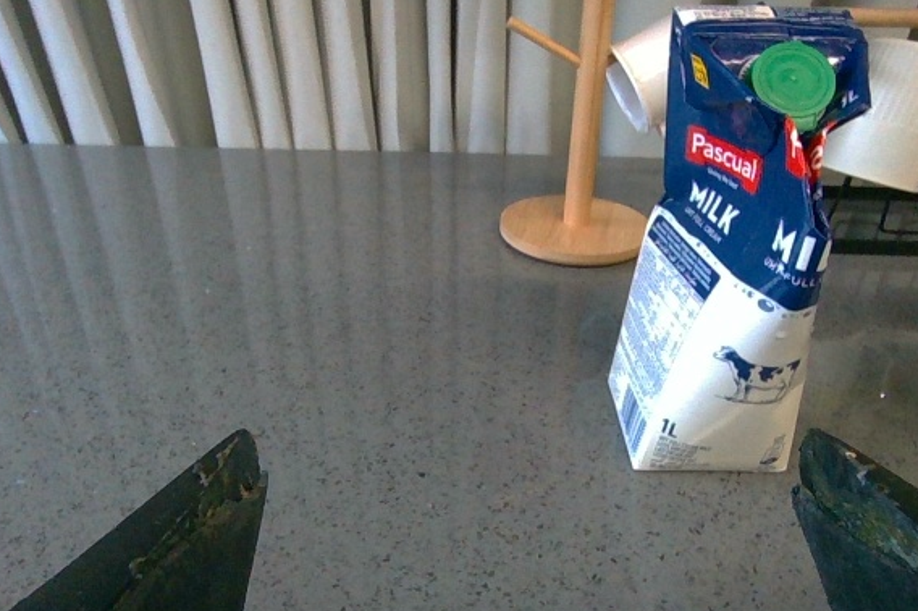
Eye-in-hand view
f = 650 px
1. Across the image, toward the wooden mug tree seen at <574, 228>, which way does the small white cup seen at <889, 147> need to go? Left or right?
Left
2. In the photo, is the wooden mug tree further right or further left than the green cap seen at <792, 75>?
Left
3. To reach the green cap seen at <792, 75>, which is stationary, would the wooden mug tree move closer to the camera or farther from the camera?
Closer
4. In image coordinates, must the wooden mug tree move up or down to reach the green cap seen at <792, 75>?
Up
